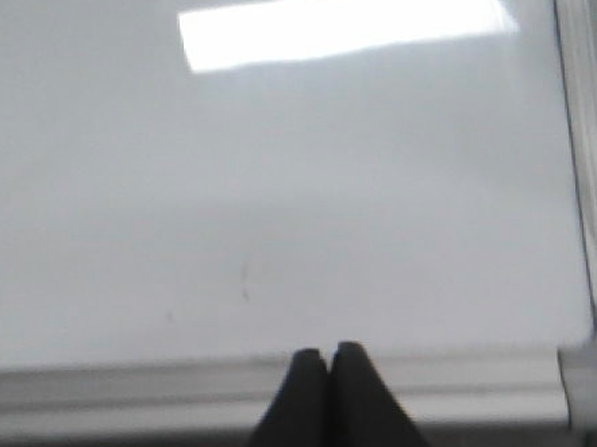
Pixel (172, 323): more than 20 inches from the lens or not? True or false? False.
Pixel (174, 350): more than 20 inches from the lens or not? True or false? False.
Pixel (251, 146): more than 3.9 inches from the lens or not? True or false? True.
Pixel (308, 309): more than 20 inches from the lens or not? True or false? False.
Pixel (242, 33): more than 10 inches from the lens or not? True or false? False.
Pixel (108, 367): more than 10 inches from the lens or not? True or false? False.
